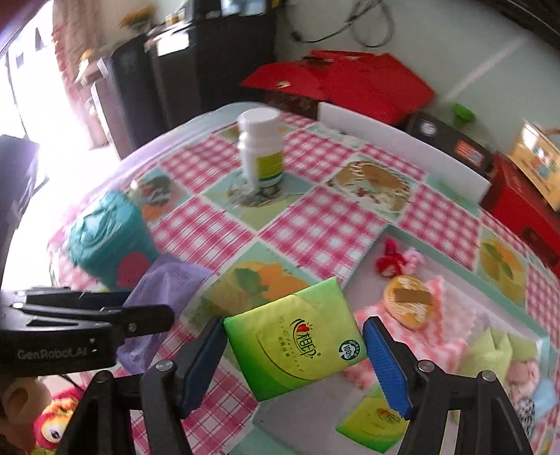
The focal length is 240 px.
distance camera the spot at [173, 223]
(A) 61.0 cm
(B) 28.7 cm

B

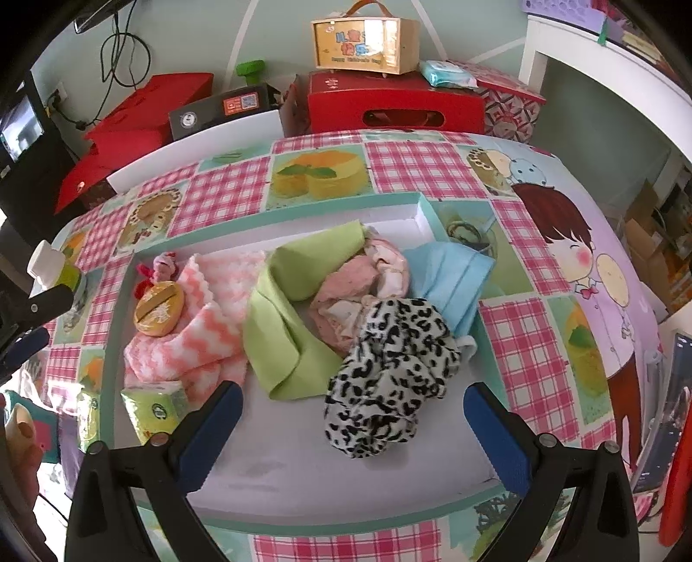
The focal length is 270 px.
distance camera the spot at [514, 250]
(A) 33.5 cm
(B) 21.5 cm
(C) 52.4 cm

B

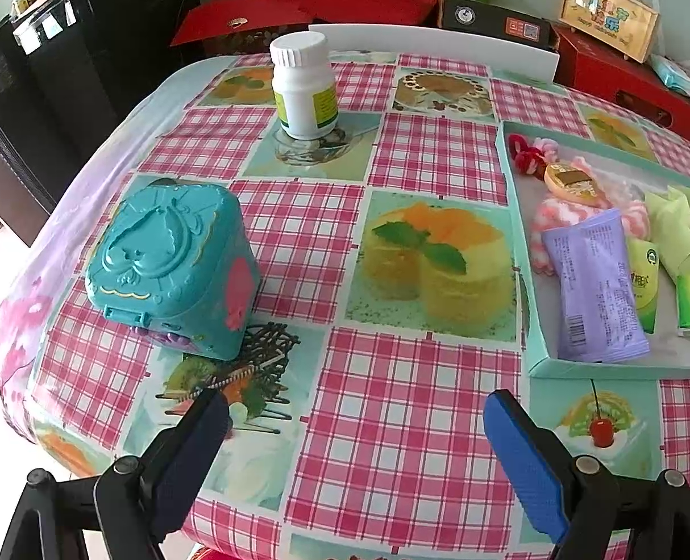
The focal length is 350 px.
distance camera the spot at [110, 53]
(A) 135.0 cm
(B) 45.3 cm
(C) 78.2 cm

B

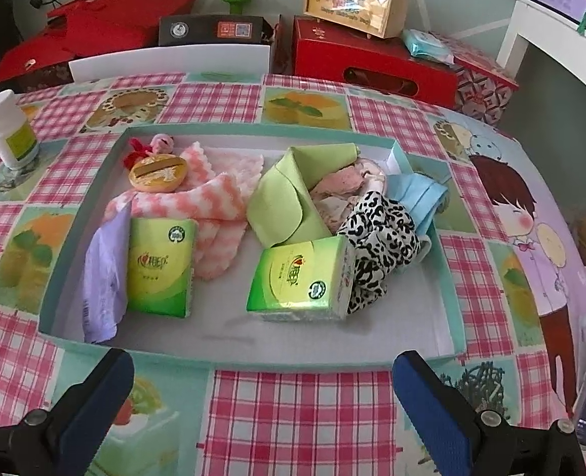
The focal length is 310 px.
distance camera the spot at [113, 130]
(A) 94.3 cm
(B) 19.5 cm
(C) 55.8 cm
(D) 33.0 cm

D

